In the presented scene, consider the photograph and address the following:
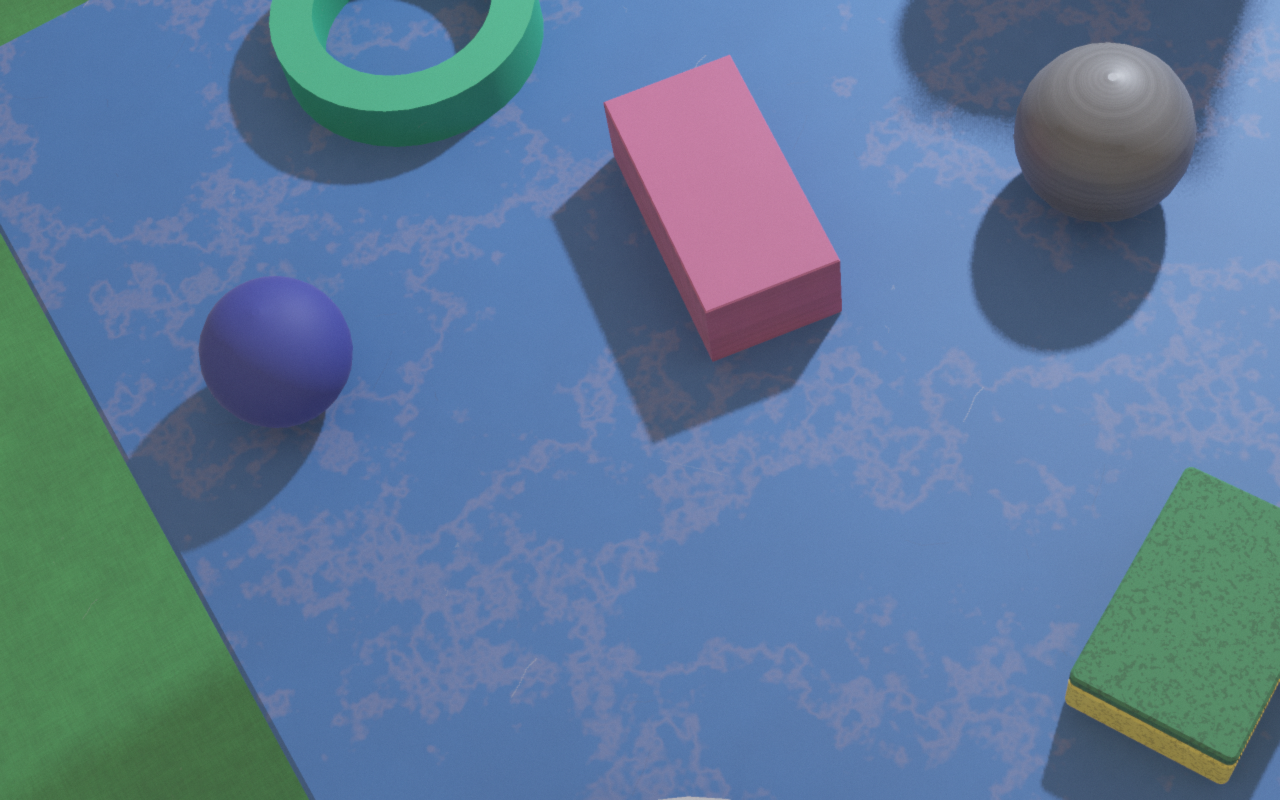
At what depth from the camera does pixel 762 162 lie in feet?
2.51

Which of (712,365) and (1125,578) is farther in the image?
(712,365)

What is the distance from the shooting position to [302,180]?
2.723 feet

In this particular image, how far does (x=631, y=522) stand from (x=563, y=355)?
77 mm

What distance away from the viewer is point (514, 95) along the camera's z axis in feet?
2.75

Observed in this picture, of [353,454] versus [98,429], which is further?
[98,429]

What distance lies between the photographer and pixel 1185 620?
670 millimetres

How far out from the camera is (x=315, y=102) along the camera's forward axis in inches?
32.56

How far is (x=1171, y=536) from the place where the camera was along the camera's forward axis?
68.5cm

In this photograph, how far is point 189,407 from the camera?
30.80 inches

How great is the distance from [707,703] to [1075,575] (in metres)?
0.14

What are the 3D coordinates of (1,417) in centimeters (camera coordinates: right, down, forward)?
(-52.5, 1.4, 166.4)

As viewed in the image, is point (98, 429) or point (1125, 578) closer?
point (1125, 578)

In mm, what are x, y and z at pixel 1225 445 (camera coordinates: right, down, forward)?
(210, 16, 727)

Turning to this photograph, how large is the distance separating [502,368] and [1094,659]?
9.83 inches

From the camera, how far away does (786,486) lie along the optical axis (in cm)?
73.8

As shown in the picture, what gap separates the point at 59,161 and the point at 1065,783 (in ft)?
1.58

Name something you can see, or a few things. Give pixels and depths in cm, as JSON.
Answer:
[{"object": "ball", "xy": [1104, 132], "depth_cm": 72.7}]
